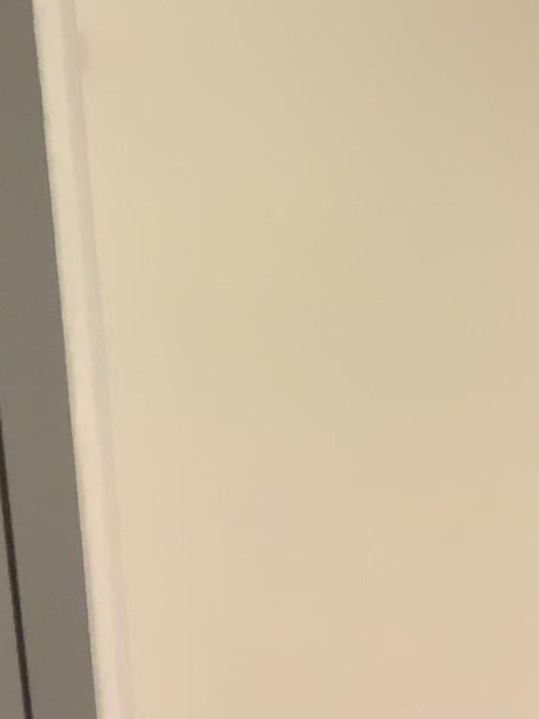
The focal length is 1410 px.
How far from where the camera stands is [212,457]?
2.40 feet

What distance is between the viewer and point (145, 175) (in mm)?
643

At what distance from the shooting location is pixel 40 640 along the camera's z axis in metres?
0.75

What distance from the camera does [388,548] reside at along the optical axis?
834mm

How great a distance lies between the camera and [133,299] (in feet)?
2.18

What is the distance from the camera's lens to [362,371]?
0.77 meters

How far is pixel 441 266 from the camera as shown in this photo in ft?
2.54
